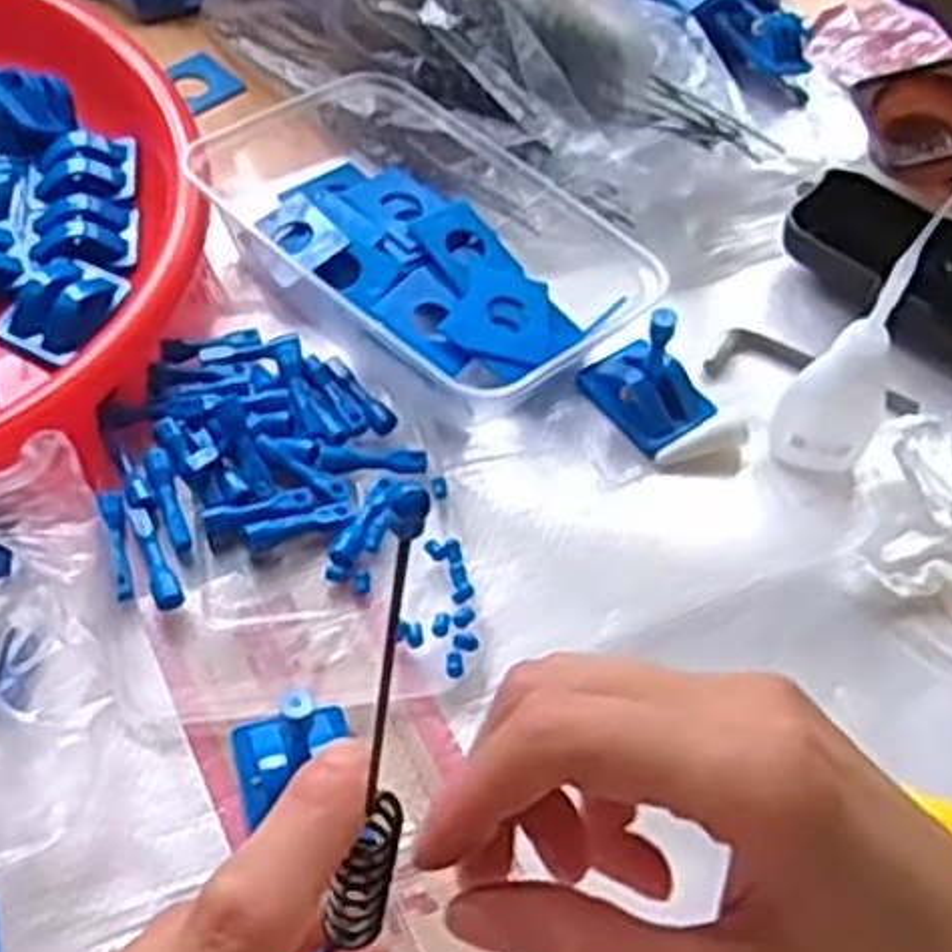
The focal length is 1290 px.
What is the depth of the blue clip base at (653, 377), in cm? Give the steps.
Endpoints: (579, 391), (675, 316)
Physical size: about 4.4 cm
Size in pixels = sqrt((675 - 579)^2 + (391 - 316)^2) = 122 px
Depth = focal length * physical size / size in pixels = 1290 * 4.4 / 122 = 46.5 cm
